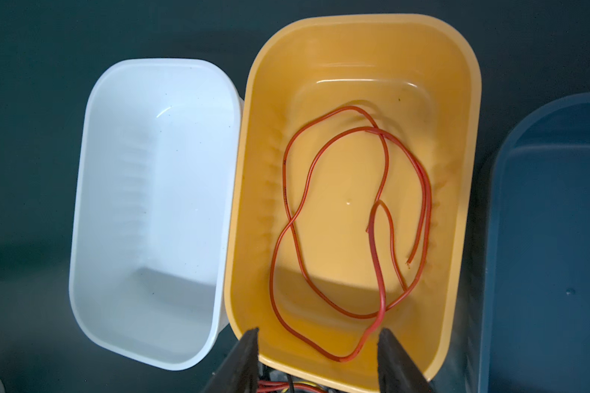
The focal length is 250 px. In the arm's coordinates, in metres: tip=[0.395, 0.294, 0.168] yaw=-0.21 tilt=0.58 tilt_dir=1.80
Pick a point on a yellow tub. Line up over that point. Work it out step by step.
Yellow tub: pixel (353, 60)
Spot straight below the gripper: (356, 266)
Offset right in the image ≈ 0.002 m
Offset up in the image ≈ 0.168 m
Image right, in the arm's axes = (cos(yaw), sin(yaw)) = (cos(-0.21), sin(-0.21)) = (0.978, -0.208)
Image up, in the arm's axes = (-sin(yaw), cos(yaw)) = (0.208, 0.978)
Move = offset right * image right + offset up * image up = 0.002 * (0.978, -0.208) + 0.168 * (0.208, 0.978) = (0.037, 0.164) m
New position = tip + move = (0.395, 0.294) + (0.037, 0.164) = (0.432, 0.458) m
Length of the move = sqrt(0.037^2 + 0.164^2) = 0.168 m
Lined up before the move (within 0.02 m)? 0.168 >= 0.02, so no
